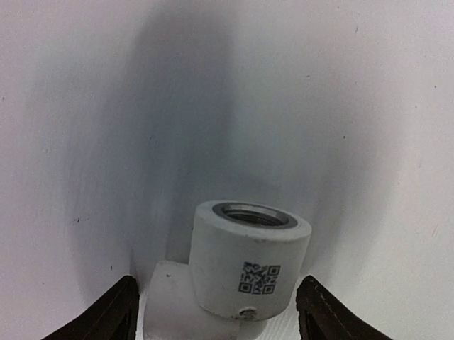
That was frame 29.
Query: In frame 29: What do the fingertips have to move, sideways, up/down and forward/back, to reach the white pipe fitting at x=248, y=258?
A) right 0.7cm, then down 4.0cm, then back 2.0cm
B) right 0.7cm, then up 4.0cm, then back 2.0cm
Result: B
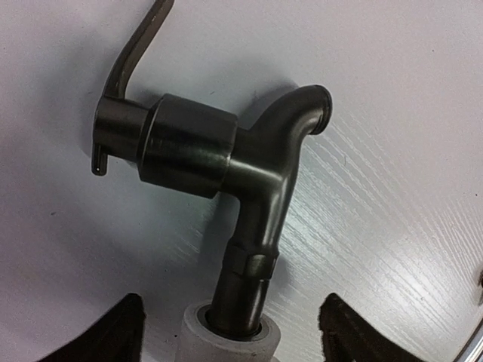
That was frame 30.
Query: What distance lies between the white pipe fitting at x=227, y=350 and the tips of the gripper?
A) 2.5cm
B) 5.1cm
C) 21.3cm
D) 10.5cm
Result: A
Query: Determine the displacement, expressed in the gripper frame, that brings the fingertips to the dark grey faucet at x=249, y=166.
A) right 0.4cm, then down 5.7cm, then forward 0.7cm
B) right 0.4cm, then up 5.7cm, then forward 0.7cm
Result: B
